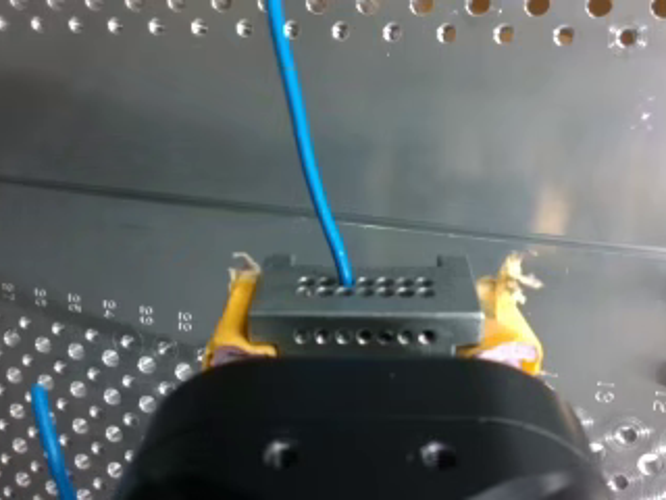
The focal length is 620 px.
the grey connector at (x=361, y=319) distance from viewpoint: 111 millimeters
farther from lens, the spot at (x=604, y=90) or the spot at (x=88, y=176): The spot at (x=88, y=176)
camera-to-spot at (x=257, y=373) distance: 85 millimeters
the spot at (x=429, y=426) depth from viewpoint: 75 millimeters
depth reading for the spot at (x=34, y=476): 340 millimeters
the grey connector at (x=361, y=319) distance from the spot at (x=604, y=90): 146 millimeters
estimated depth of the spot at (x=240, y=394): 82 millimeters
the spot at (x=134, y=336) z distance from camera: 299 millimeters
